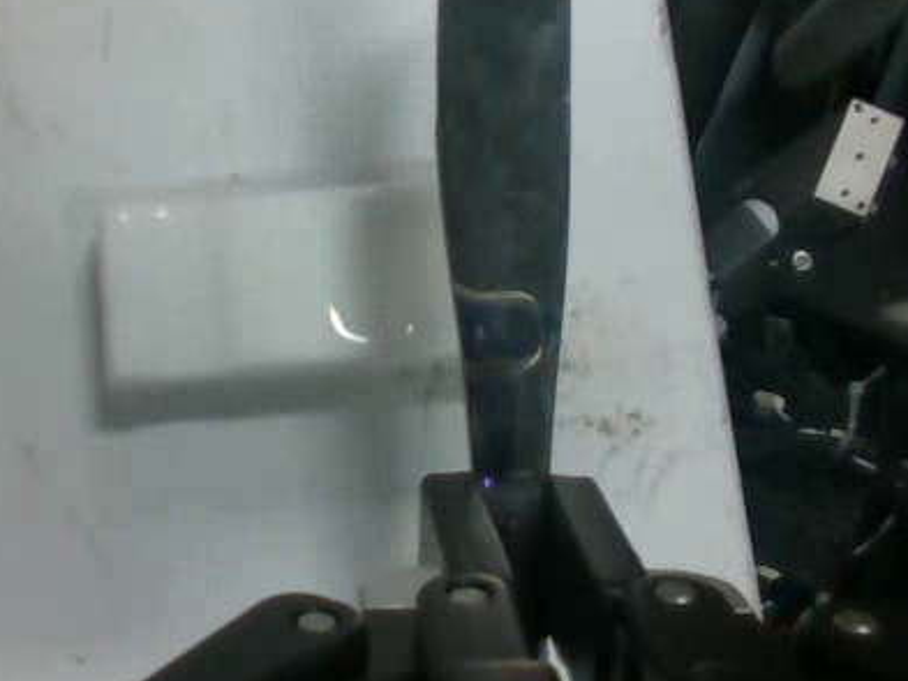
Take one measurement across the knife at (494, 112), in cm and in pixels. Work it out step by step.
Physical span ≈ 1.7 cm
Edges: (437, 112), (568, 113)
Span in pixels = √((568 - 437)² + (113 - 112)²) = 131 px
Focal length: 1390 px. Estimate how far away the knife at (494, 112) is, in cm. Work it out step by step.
Distance = focal length × physical span / span in pixels = 1390 × 1.7 / 131 = 18.0 cm
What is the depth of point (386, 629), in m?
0.141
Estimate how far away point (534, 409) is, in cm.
18.3
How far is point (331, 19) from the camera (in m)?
0.254
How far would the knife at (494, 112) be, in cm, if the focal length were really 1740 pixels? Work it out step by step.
Distance = focal length × physical span / span in pixels = 1740 × 1.7 / 131 = 22.6 cm
